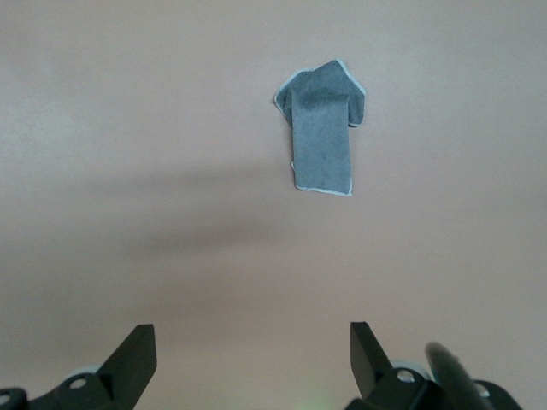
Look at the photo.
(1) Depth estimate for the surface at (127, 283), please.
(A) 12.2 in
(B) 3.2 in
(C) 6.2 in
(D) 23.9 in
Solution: (D)
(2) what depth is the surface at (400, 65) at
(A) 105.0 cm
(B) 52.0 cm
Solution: (B)
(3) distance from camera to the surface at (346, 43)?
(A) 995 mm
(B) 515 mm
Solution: (B)
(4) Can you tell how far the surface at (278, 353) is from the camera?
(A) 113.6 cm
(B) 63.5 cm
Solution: (B)
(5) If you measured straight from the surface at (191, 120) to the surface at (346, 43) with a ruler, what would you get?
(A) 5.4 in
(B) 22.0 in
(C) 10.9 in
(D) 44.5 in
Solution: (C)
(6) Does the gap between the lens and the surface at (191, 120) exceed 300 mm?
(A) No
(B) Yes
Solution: (B)
